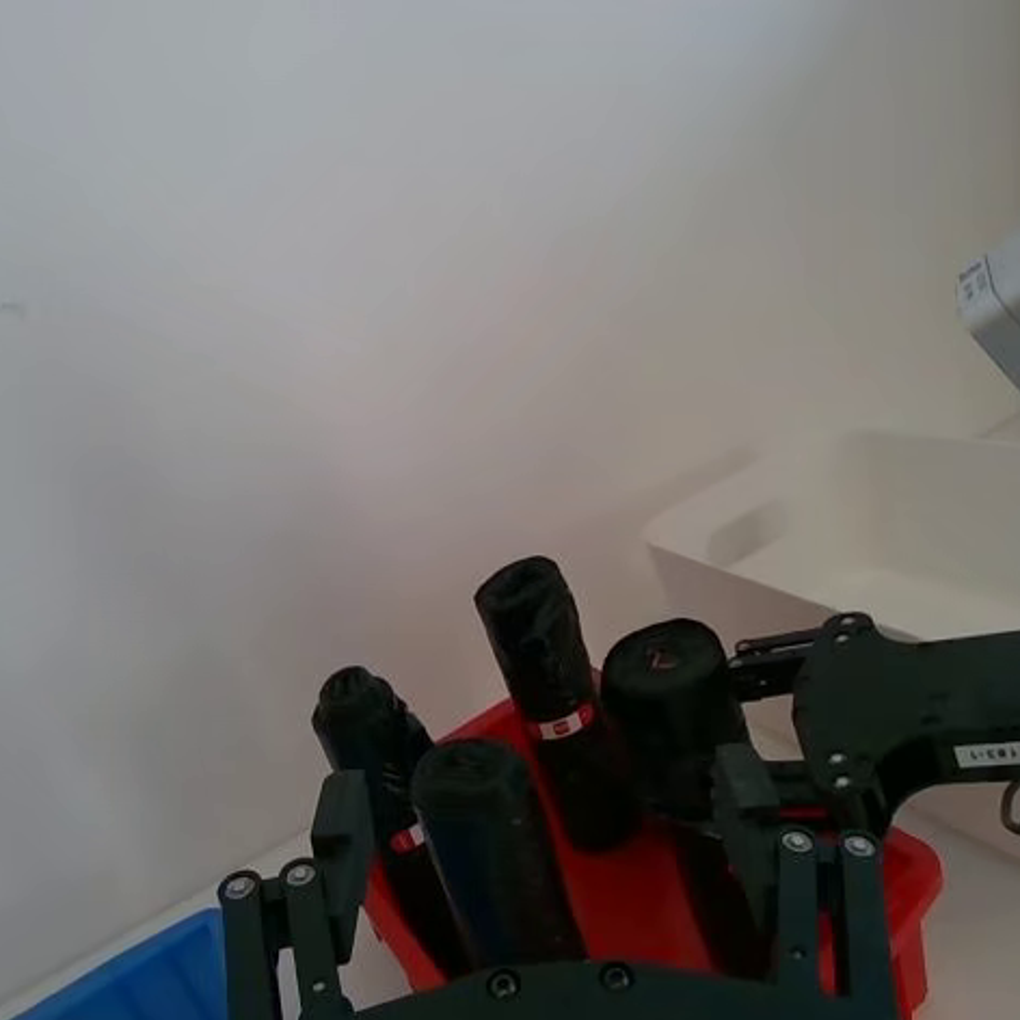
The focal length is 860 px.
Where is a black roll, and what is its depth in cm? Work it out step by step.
Location: (476, 800)
Opposite edges: (442, 875), (549, 839)
Apparent size = √((549 − 442)² + (875 − 839)²) = 113 px
Physical size ≈ 3.8 cm
Depth = focal length × physical size ÷ apparent size = 860 × 3.8 ÷ 113 = 28.9 cm
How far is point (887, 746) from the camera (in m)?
0.262
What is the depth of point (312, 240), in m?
0.480
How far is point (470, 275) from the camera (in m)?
0.530
